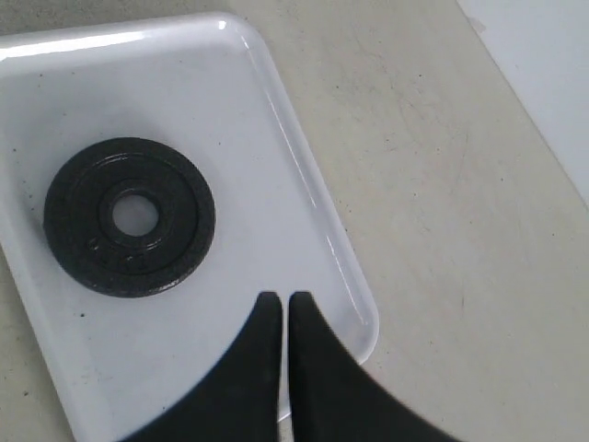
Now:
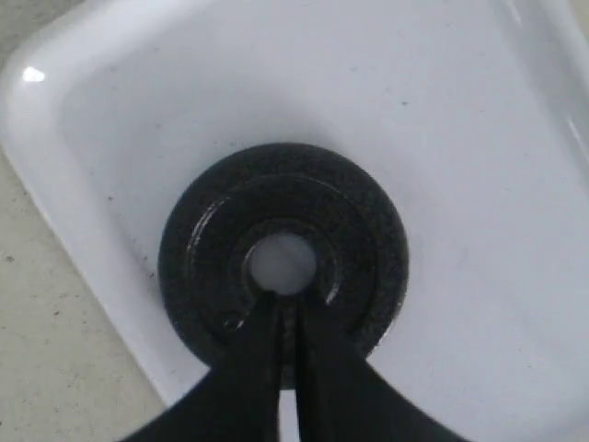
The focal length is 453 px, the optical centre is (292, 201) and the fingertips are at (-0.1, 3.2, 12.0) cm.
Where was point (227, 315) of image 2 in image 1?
[92, 237]
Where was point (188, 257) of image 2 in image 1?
[73, 190]
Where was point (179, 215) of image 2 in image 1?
[73, 163]
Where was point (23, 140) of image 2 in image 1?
out of view
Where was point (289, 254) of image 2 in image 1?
[139, 212]
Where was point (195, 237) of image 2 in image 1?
[81, 179]
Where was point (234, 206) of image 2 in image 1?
[112, 167]
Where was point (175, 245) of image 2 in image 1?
[65, 180]
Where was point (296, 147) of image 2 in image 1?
[158, 142]
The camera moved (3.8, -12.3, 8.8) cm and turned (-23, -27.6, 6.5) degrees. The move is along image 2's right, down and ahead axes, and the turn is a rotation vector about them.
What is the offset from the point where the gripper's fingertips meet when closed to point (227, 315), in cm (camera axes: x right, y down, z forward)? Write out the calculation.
Match in image 1: (92, 237)
Lens distortion: small
With the camera's turn undone = (92, 237) rotated by (23, 27.6, -6.5) degrees = (316, 61)
Disparity in y = 61 − 315 = -254 px
Pixels from centre = 61 − 201 = -140 px
Depth = (focal length × move down − pixels from centre × move ahead) ÷ disparity = (453 × (-12.3) − (-140) × 8.8) ÷ (-254) = (-5571.9 − (-1232)) ÷ (-254) = -4339.9 ÷ (-254) = 17.1 cm
Right of the camera = (x − centre x) × depth ÷ focal length = (227 − 292) × 17.1 ÷ 453 = -2.5 cm
Down from the camera = (y − centre y) × depth ÷ focal length = (315 − 201) × 17.1 ÷ 453 = 4.3 cm
From the fingertips = (right, down, depth) − fingertips = (-2.5, 4.3, 17.1) − (-0.1, 3.2, 12.0) = (-2.4, 1.1, 5.1) cm
Would closing now pinch that exact spot? no
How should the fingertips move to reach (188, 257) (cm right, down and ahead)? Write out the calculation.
Match in image 1: (73, 190)
Lens distortion: small
With the camera's turn undone = (73, 190) rotated by (23, 27.6, -6.5) degrees = (291, 17)
Disparity in y = 17 − 257 = -240 px
Pixels from centre = 17 − 201 = -184 px
Depth = (focal length × move down − pixels from centre × move ahead) ÷ disparity = (453 × (-12.3) − (-184) × 8.8) ÷ (-240) = (-5571.9 − (-1619.2)) ÷ (-240) = -3952.7 ÷ (-240) = 16.5 cm
Right of the camera = (x − centre x) × depth ÷ focal length = (188 − 292) × 16.5 ÷ 453 = -3.8 cm
Down from the camera = (y − centre y) × depth ÷ focal length = (257 − 201) × 16.5 ÷ 453 = 2.0 cm
From the fingertips = (right, down, depth) − fingertips = (-3.8, 2.0, 16.5) − (-0.1, 3.2, 12.0) = (-3.7, -1.2, 4.5) cm
Would closing now pinch that exact spot? no
